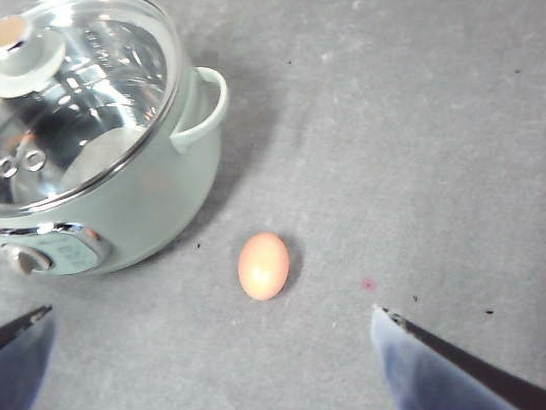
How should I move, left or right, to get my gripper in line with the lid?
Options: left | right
left
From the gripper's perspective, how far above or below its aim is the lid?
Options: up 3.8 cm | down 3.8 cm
up 3.8 cm
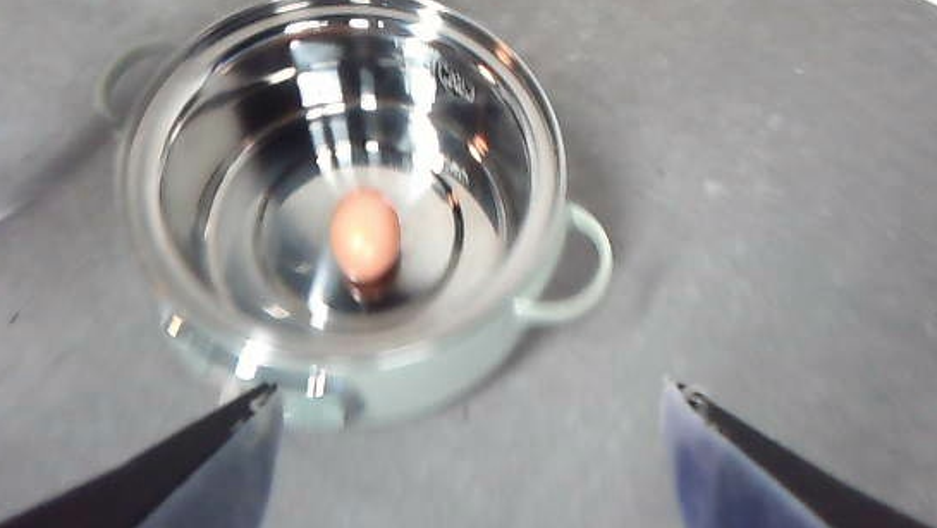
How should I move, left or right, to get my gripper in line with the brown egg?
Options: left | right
left
